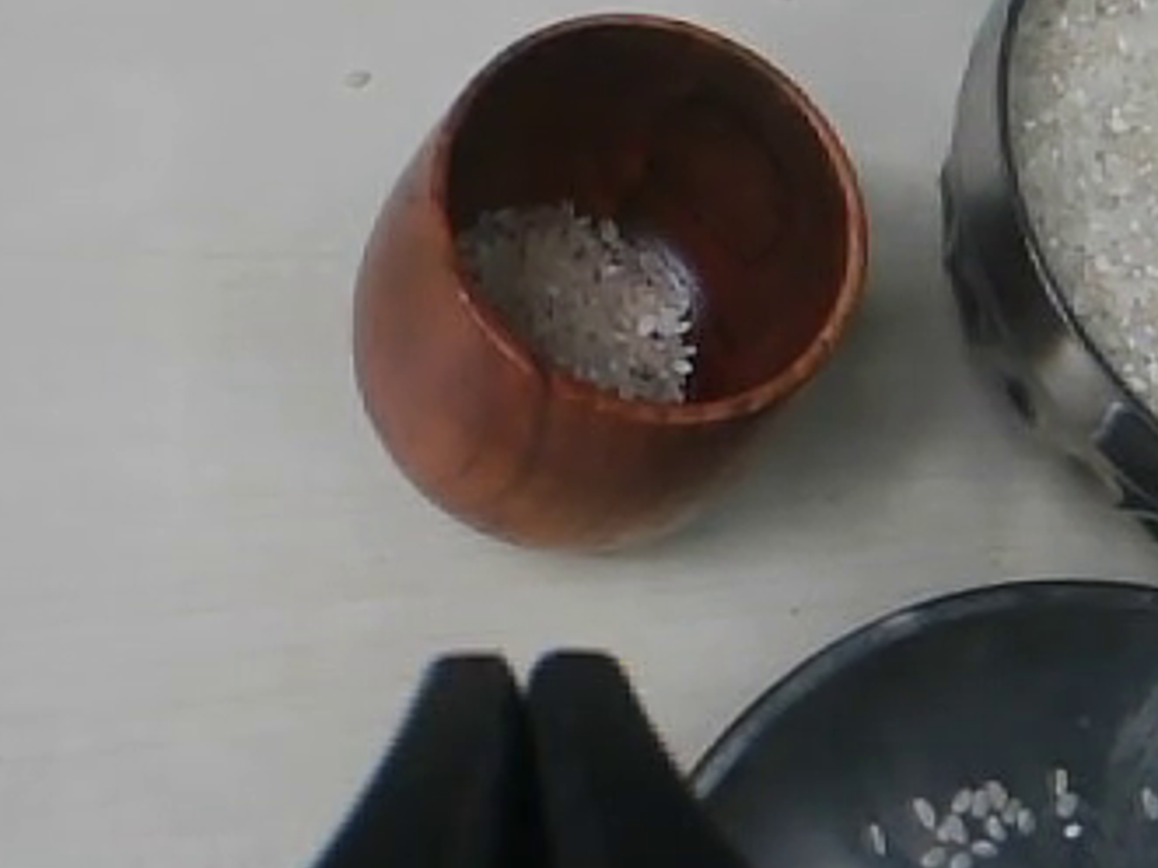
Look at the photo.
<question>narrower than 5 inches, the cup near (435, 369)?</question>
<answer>Yes</answer>
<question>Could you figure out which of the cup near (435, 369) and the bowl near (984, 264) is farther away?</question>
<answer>The bowl is farther.</answer>
